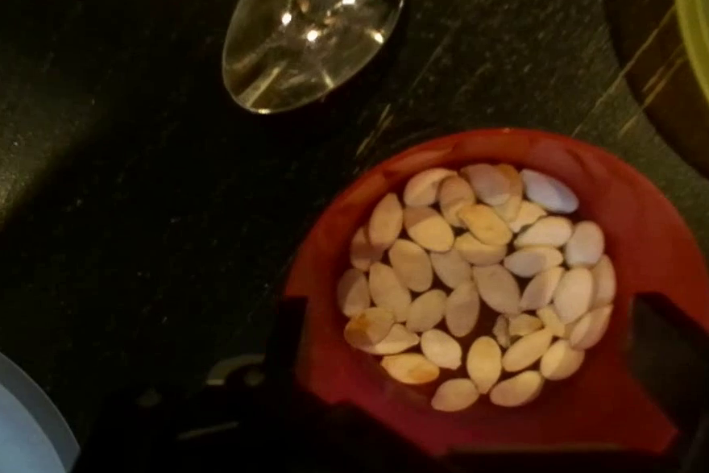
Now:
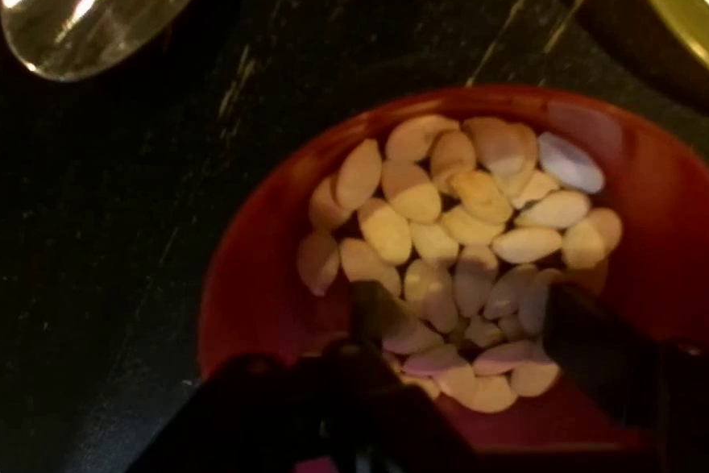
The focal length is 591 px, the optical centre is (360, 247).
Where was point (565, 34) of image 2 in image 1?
[635, 123]
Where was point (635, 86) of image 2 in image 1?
[684, 169]
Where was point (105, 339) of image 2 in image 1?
[214, 337]
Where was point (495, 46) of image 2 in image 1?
[581, 127]
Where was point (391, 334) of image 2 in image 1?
moved
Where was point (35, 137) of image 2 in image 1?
[197, 157]
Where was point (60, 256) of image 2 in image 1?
[193, 259]
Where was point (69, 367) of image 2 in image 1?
[175, 360]
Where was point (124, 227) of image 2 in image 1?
[255, 240]
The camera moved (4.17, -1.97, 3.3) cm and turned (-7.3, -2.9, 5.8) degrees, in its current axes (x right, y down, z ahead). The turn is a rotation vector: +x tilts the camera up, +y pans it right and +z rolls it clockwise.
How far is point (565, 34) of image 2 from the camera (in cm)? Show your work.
In image 1: (635, 123)
Lens distortion: small
Corrected for the turn = (635, 123) rotated by (7.3, 2.9, -5.8) degrees = (665, 6)
Shift in x = 665 - 565 = 100 px
Pixels from centre = 665 - 360 = 305 px
Depth = (focal length * move right - pixels from centre * move ahead) / shift = (591 * 4.17 - 305 * 3.3) / 100 = (2464.47 - 1006.5) / 100 = 1457.97 / 100 = 14.6 cm
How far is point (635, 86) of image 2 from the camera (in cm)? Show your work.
In image 1: (684, 169)
Lens distortion: small
Corrected for the turn = (684, 169) rotated by (7.3, 2.9, -5.8) degrees = (720, 51)
Shift in x = 720 - 635 = 85 px
Pixels from centre = 720 - 360 = 360 px
Depth = (focal length * move right - pixels from centre * move ahead) / shift = (591 * 4.17 - 360 * 3.3) / 85 = (2464.47 - 1188) / 85 = 1276.47 / 85 = 15.0 cm
